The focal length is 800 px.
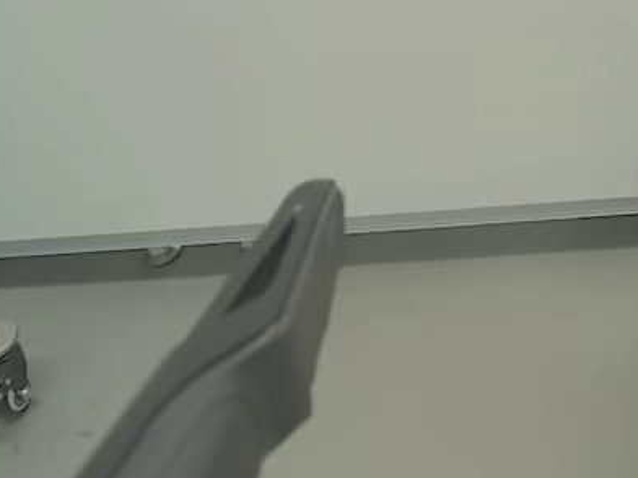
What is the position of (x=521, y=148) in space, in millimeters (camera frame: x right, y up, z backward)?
(177, 78, -685)

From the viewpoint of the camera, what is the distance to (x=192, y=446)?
0.078 m

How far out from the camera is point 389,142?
2.311 ft

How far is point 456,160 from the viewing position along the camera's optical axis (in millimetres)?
704

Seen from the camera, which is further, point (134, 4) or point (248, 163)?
point (248, 163)

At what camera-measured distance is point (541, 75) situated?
63.2 cm

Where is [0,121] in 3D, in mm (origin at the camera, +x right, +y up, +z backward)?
(-276, 107, -761)

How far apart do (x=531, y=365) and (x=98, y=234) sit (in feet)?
1.427

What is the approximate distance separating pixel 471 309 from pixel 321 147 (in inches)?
8.15

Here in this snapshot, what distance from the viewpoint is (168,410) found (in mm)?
81

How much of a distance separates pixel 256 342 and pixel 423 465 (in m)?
0.589

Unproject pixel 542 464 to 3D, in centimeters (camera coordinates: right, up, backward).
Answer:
(17.2, -17.3, -61.7)

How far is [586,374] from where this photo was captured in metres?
0.666

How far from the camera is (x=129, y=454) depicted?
0.077m

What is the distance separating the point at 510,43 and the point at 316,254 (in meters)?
0.564

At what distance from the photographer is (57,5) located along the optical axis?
67.0cm

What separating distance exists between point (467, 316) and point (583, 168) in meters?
0.175

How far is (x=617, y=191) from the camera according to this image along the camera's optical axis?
0.696 metres

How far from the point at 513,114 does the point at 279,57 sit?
0.664 feet
